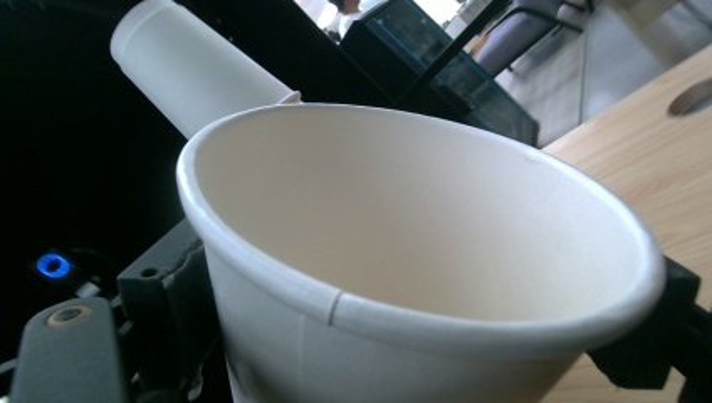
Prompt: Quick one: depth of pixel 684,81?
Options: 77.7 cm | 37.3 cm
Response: 37.3 cm

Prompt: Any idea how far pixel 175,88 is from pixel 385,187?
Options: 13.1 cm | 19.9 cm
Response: 19.9 cm

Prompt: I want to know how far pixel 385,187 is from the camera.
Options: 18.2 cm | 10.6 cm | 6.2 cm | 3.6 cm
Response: 10.6 cm

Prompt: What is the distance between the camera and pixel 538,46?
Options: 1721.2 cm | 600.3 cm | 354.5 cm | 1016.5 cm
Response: 354.5 cm

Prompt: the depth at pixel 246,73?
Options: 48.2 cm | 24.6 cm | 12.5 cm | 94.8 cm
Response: 24.6 cm

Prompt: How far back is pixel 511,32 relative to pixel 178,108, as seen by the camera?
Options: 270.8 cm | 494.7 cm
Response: 270.8 cm

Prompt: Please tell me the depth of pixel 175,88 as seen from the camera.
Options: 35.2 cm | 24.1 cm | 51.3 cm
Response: 24.1 cm

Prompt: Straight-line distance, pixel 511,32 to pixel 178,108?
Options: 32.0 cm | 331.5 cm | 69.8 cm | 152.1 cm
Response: 331.5 cm

